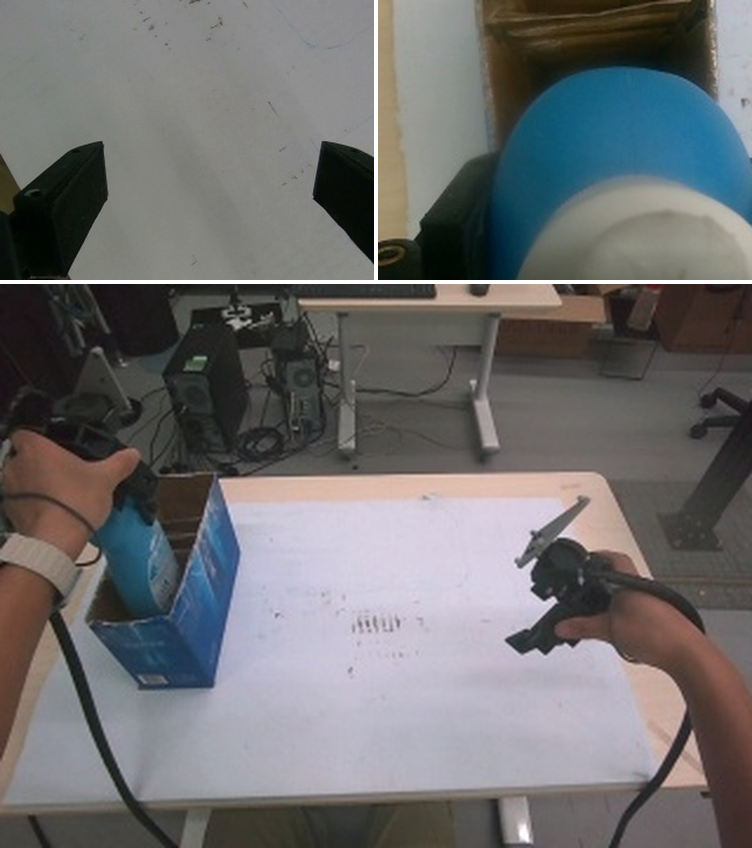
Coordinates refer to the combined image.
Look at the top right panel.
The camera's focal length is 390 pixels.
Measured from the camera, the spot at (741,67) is 33.0cm away.
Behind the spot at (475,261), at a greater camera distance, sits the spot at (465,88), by 28.1cm.
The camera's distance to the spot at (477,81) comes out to 35.7cm.
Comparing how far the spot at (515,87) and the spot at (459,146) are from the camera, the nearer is the spot at (515,87).
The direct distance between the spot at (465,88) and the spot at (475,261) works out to 29.9cm.
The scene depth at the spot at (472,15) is 35.6cm.
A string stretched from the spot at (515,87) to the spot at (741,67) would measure 21.2cm.
